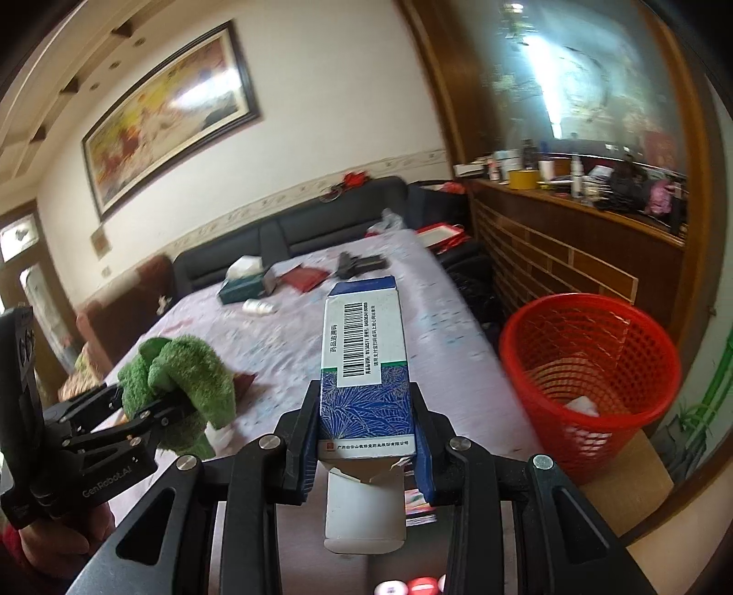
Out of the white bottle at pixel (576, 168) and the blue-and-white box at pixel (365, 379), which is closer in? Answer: the blue-and-white box
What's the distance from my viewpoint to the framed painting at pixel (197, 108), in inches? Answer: 54.0in
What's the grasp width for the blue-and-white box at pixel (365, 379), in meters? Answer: 0.033m
